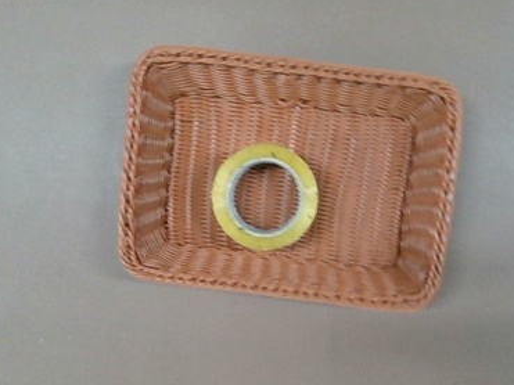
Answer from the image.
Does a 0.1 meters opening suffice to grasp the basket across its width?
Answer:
no
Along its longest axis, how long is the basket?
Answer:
approx. 0.344 meters
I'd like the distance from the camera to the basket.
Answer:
approx. 0.601 meters
